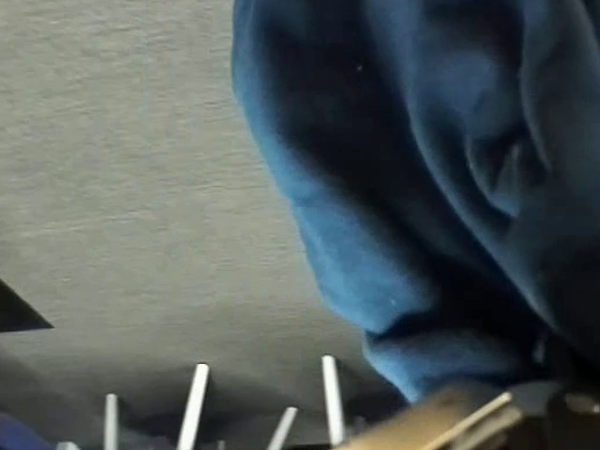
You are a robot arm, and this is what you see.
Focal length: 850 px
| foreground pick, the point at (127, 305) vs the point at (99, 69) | The point at (99, 69) |
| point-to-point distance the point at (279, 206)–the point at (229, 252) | 0.26 m |
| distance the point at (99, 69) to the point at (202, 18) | 0.28 m |
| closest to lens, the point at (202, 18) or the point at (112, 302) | The point at (202, 18) |
